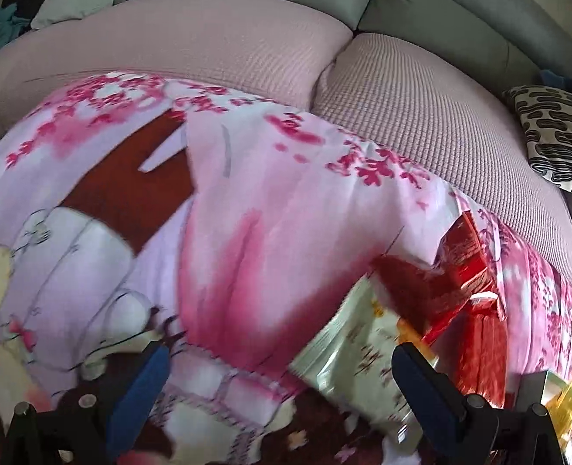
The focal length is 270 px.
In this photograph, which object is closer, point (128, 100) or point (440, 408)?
point (440, 408)

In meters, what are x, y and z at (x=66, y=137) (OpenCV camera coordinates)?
(-0.179, -0.088, 0.157)

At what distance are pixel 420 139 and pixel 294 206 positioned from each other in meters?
0.196

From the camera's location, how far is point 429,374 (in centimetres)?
7.6

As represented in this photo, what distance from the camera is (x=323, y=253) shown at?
0.506 feet

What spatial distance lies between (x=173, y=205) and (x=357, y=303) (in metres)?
0.116

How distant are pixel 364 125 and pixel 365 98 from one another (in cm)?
5.1

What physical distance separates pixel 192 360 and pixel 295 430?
6.3cm

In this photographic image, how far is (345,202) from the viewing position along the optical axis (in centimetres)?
17.7

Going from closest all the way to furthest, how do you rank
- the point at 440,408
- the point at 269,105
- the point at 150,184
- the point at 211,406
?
the point at 440,408, the point at 211,406, the point at 150,184, the point at 269,105

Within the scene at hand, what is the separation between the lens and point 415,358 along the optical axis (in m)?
0.087

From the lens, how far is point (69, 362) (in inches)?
3.60

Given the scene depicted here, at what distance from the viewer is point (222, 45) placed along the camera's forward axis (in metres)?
0.289

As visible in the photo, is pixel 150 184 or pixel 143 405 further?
pixel 150 184

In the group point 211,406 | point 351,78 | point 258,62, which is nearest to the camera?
point 211,406

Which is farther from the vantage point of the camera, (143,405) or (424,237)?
(424,237)

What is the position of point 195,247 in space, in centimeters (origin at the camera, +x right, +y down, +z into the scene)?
(-4.7, 0.7, 13.5)

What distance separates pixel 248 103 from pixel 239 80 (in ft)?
0.260

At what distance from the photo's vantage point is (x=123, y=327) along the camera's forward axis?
10.8 centimetres

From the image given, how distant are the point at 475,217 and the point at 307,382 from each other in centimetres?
22.1

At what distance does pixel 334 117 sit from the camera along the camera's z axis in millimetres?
276

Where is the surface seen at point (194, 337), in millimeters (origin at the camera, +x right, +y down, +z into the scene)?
(-44, 50, 117)

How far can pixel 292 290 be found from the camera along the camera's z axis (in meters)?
0.139
